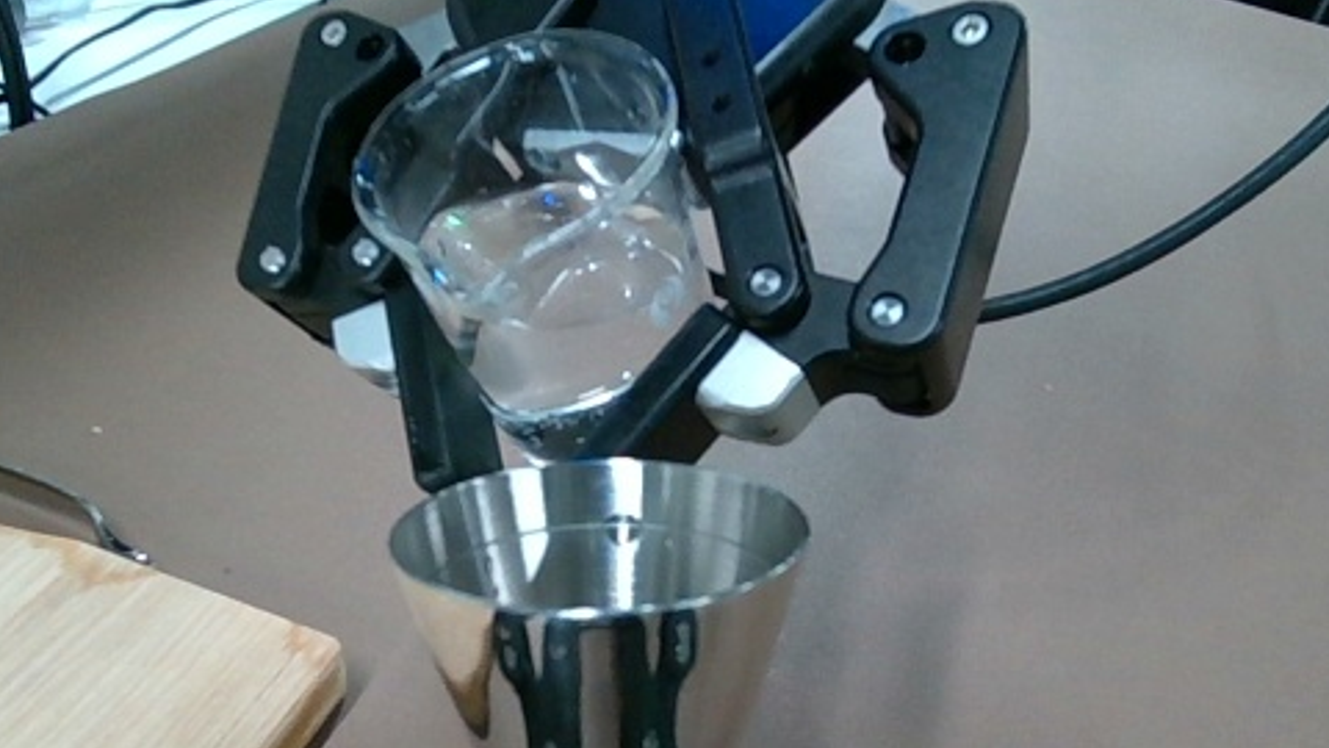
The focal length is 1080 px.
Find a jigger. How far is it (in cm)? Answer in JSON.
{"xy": [563, 561], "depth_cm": 14.3}
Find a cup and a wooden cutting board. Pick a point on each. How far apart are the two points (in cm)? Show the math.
Cup: at (521, 175), depth ≈ 16.8 cm
Wooden cutting board: at (42, 727), depth ≈ 23.2 cm
Difference across the image ≈ 15.2 cm
Depth difference = 23.2 − 16.8 = 6.4 cm
Straight-line distance = √(difference across the image² + depth difference²) = √(15.2² + 6.4²) = 16.5 cm
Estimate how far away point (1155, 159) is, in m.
0.657
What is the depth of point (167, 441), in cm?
33.1
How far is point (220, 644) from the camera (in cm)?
25.6
